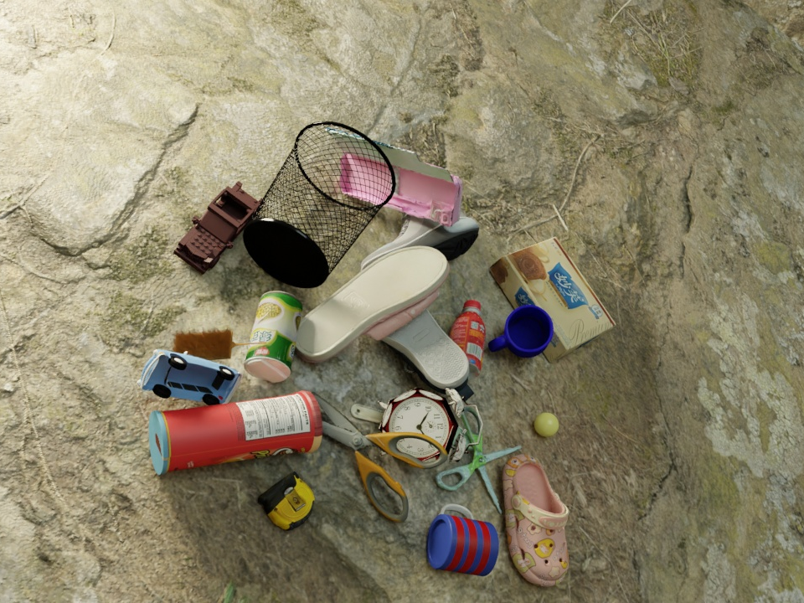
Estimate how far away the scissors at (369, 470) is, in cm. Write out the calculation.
Edges: (314, 394), (427, 466)
Real size across the view ≈ 19.1 cm
Size in the image = √((427 - 314)² + (466 - 394)²) = 134 px
Focal length ≈ 770 px
Distance from the camera = focal length · real size / size in the image = 770 · 19.1 / 134 = 109.8 cm
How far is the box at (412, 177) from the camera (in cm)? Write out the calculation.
Edges: (327, 128), (458, 220)
Real size across the view ≈ 26.3 cm
Size in the image = √((458 - 327)² + (220 - 128)²) = 160 px
Distance from the camera = focal length · real size / size in the image = 770 · 26.3 / 160 = 126.6 cm
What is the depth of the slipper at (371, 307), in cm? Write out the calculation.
Edges: (296, 340), (446, 259)
Real size across the view ≈ 26.4 cm
Size in the image = √((446 - 296)² + (340 - 259)²) = 170 px
Distance from the camera = focal length · real size / size in the image = 770 · 26.4 / 170 = 119.6 cm
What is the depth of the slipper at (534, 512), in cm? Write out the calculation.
Edges: (529, 456), (539, 586)
Real size across the view ≈ 19.6 cm
Size in the image = √((539 - 529)² + (586 - 456)²) = 130 px
Distance from the camera = focal length · real size / size in the image = 770 · 19.6 / 130 = 116.1 cm
